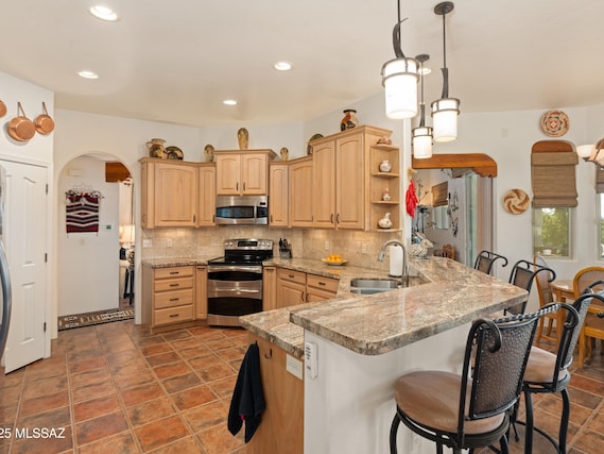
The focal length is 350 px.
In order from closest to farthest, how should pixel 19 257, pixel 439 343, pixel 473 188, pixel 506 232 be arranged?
pixel 439 343 → pixel 19 257 → pixel 506 232 → pixel 473 188

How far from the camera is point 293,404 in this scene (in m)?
1.50

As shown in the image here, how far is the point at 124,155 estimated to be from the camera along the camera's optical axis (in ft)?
16.1

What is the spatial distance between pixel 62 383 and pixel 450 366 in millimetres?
3341

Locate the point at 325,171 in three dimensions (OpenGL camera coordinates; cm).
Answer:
(28, 66, -418)

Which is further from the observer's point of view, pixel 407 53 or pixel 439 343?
pixel 407 53

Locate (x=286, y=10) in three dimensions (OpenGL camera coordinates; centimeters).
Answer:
(-10, 145, -235)

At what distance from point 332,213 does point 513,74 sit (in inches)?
89.7

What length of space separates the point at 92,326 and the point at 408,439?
473 cm

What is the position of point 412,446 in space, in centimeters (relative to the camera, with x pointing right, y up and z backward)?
(53, -105, -167)

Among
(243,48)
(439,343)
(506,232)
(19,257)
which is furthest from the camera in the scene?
(506,232)

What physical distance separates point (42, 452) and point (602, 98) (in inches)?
242

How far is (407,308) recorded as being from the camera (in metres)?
1.48

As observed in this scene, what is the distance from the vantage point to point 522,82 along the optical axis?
356 centimetres

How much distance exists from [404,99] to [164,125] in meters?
4.47

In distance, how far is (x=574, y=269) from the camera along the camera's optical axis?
441 centimetres

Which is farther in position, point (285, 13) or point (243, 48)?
point (243, 48)

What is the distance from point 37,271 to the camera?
12.4 feet

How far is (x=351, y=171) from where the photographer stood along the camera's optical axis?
381 centimetres

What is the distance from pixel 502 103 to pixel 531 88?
509 millimetres

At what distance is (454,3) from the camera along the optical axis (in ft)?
7.35

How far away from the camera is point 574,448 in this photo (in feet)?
7.16

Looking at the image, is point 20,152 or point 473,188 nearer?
point 20,152
